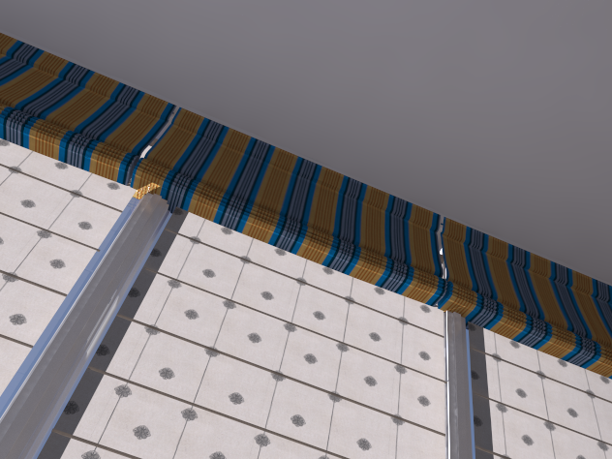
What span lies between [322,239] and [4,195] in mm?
1348

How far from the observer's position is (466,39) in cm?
450

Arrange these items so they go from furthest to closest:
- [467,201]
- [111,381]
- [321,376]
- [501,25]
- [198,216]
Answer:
[467,201] → [501,25] → [198,216] → [321,376] → [111,381]

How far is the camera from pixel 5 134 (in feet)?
12.8

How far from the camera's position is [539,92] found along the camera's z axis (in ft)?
15.0

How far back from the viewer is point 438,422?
3.44m

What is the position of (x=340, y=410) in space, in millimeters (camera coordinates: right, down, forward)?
(133, 689, 3299)

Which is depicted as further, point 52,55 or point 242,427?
point 52,55

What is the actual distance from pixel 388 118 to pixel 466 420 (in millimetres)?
1814

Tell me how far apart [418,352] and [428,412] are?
1.17 feet

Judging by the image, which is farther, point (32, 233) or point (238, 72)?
point (238, 72)

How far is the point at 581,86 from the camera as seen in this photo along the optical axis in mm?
4541

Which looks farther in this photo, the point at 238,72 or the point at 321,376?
the point at 238,72

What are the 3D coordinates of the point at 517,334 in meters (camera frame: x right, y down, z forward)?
(1.02, 0.51, 4.07)

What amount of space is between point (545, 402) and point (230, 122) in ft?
7.18

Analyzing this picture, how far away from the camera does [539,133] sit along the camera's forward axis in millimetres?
4627

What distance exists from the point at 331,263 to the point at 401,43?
1.31 meters

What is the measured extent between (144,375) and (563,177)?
2682mm

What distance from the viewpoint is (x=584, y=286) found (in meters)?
4.72

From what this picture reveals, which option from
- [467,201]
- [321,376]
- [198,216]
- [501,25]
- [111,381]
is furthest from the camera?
[467,201]

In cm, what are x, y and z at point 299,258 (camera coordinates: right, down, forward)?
(-3, 13, 403)

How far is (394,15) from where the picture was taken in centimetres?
448

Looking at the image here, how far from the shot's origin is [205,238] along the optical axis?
3.89 metres
